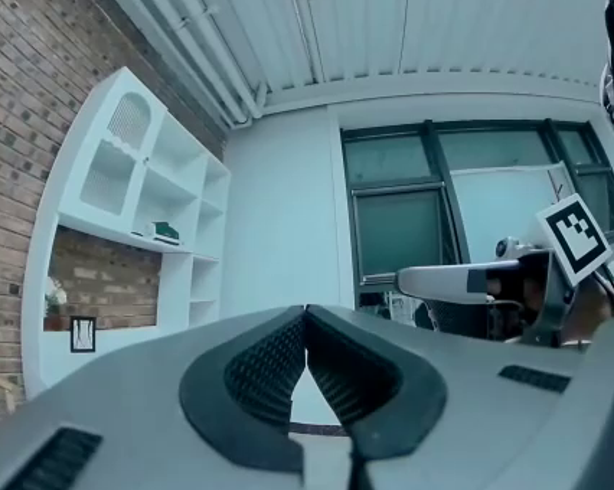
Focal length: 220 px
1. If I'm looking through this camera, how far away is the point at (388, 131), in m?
1.94 metres.
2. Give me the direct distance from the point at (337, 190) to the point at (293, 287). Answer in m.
0.79 metres.
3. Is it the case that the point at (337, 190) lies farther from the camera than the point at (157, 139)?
Yes.
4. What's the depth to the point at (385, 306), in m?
1.71 metres.
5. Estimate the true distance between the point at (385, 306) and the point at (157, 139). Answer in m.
1.97 metres.
